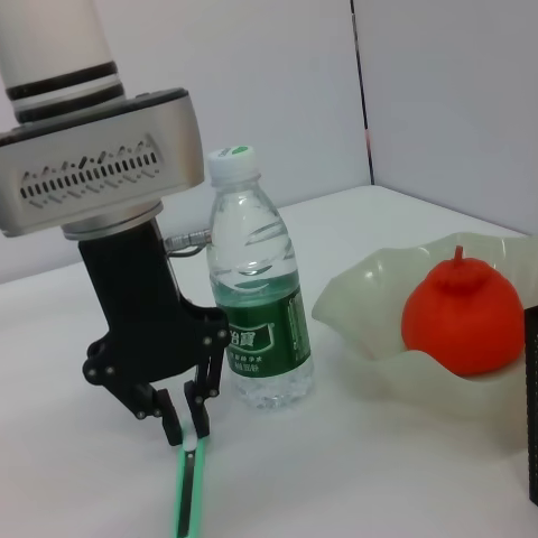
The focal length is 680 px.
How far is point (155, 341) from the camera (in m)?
0.375
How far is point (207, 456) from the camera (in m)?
0.435
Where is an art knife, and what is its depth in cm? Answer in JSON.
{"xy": [188, 498], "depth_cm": 39.9}
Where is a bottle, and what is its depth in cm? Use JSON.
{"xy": [256, 304], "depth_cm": 44.1}
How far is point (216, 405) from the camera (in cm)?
48.9
